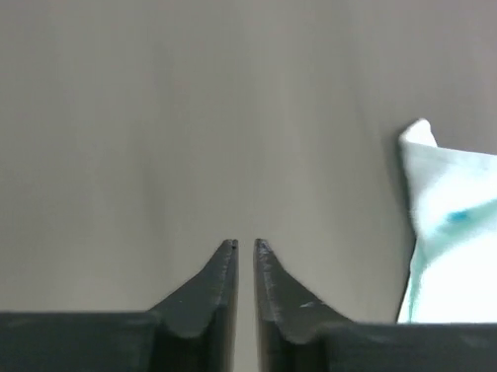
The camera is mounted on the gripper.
- lateral delta fingertips to the towel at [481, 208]
Give it in inches.
- right by 9.7 in
